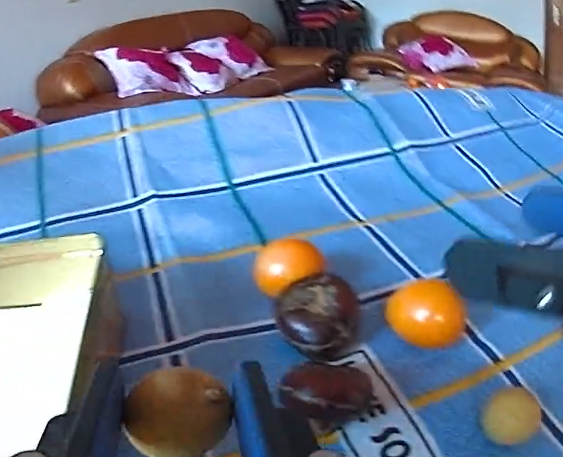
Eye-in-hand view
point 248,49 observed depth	3.044 m.
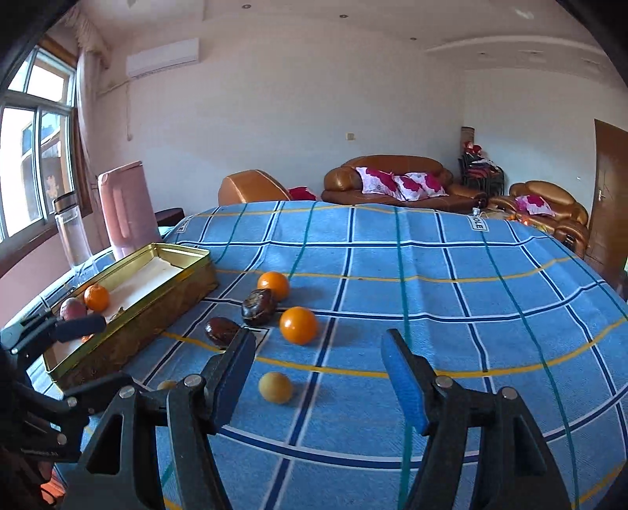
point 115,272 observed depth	0.319 m.
